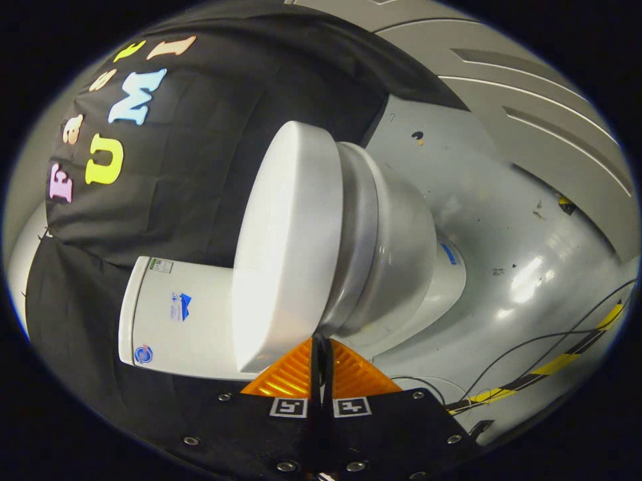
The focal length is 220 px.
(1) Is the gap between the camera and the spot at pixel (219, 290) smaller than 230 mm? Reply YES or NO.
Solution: NO
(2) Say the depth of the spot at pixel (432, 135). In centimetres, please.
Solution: The depth is 58.1 cm.
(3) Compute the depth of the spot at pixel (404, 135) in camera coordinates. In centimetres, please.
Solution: The camera is 69.4 cm from the spot at pixel (404, 135).
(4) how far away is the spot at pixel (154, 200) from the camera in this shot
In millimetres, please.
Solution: Looks like 895 mm.
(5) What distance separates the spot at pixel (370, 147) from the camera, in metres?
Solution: It's 0.875 m away.
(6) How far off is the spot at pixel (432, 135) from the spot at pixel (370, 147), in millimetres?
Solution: Just about 338 mm.
